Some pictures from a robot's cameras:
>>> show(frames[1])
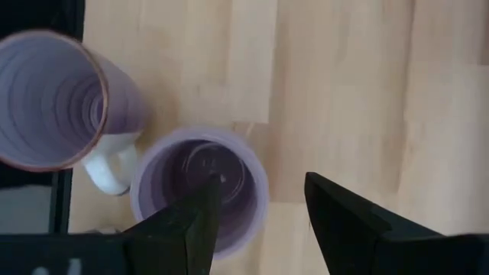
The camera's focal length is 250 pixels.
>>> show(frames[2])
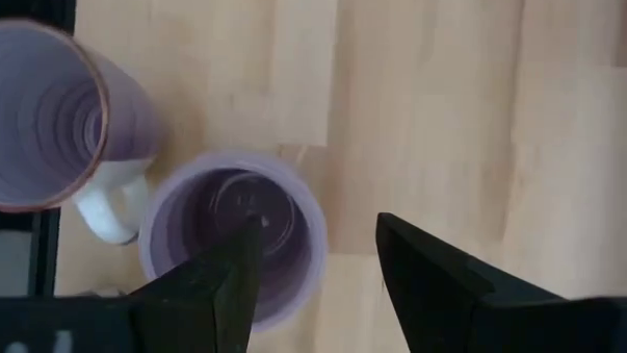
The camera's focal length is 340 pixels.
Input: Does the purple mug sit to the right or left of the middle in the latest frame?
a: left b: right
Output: a
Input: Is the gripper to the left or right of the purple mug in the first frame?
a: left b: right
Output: b
